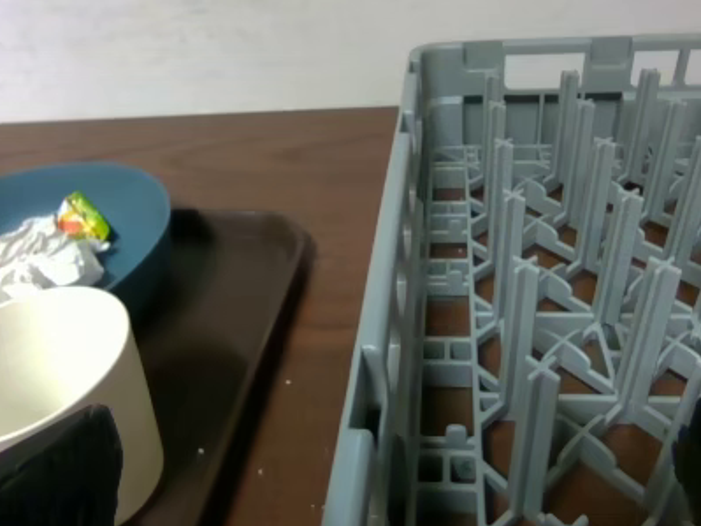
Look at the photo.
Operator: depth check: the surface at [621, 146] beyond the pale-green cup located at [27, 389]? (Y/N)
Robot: Y
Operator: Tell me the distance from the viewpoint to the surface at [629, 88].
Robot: I'd estimate 16.5 inches.
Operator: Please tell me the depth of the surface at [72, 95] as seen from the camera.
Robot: It's 24.5 inches away.
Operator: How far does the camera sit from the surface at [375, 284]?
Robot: Estimated at 8.1 inches.
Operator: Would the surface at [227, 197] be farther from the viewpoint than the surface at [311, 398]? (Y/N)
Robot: Y
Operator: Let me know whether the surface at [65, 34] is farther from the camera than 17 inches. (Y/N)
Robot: Y
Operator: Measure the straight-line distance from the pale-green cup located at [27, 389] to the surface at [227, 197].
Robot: Around 9.6 inches.
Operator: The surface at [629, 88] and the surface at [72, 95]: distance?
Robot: The distance is about 21.7 inches.
